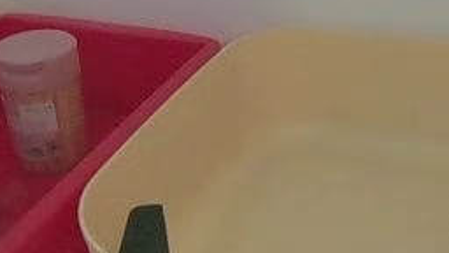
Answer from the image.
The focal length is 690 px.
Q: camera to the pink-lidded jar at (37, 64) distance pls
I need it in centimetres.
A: About 39.8 centimetres
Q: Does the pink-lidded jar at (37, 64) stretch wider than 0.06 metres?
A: No
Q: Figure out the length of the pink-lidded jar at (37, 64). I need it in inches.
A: About 3.5 inches
